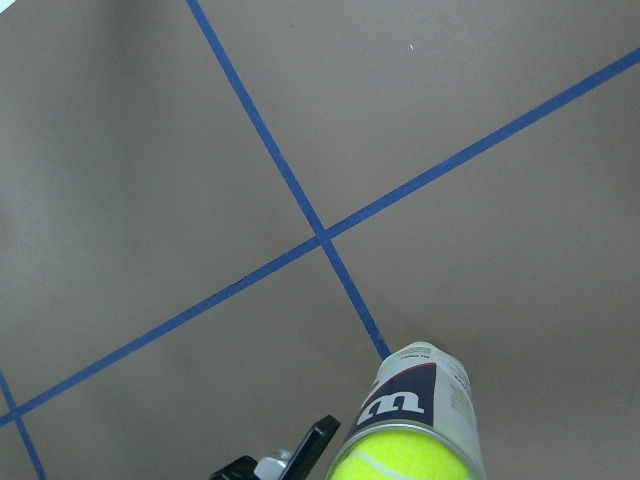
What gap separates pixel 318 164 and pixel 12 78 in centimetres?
36.7

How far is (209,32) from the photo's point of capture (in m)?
0.451

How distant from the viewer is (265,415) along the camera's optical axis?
43.9 cm

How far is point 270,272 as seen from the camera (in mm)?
438

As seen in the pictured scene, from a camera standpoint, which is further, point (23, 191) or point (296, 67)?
point (23, 191)

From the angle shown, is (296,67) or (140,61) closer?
(296,67)

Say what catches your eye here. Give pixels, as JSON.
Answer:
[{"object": "ball", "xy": [401, 462]}, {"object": "holder", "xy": [415, 401]}]

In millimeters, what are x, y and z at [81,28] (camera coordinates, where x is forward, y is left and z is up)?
(488, 253, 223)

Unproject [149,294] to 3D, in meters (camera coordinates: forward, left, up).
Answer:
(0.469, 0.174, -0.057)

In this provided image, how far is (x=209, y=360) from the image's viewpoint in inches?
17.86

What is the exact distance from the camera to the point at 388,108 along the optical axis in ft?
1.345

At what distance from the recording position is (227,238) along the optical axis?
448 millimetres

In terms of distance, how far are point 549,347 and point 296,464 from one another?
0.814ft

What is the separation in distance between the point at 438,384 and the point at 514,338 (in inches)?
4.90

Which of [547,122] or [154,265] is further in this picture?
[154,265]

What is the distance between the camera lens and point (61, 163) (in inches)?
19.48

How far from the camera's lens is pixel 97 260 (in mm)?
484

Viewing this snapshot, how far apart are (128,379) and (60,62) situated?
0.345 metres
